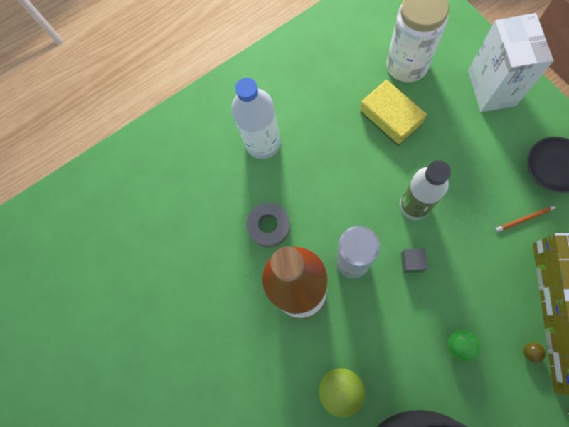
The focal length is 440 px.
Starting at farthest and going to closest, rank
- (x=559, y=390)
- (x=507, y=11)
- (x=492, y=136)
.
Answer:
(x=507, y=11)
(x=492, y=136)
(x=559, y=390)

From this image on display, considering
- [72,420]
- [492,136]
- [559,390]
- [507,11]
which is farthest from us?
[507,11]

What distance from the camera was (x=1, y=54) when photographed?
1.671 meters

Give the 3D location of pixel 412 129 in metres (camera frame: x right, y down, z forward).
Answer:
(0.208, -0.138, 0.716)

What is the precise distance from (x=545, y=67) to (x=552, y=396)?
0.469m

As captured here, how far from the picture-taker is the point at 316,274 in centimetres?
48.2

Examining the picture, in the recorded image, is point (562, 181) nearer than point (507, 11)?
Yes

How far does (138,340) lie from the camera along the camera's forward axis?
2.265 ft

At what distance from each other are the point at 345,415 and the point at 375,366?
0.297 feet

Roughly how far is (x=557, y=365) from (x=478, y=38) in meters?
0.553

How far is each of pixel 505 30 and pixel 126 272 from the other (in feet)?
2.266

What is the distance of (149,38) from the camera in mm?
1634

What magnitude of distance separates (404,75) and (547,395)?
1.760 ft

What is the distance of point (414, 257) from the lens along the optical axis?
65.9cm

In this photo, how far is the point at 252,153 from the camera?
0.743 m

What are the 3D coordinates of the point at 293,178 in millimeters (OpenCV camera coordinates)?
(15, -58, 742)

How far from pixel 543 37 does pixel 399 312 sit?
452 millimetres

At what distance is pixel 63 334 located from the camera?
2.305 ft

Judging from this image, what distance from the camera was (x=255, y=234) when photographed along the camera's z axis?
27.61 inches

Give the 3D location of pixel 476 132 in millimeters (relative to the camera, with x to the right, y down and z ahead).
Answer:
(322, -136, 737)

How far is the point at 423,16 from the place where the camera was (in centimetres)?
63.7

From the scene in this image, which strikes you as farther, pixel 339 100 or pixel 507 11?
pixel 507 11
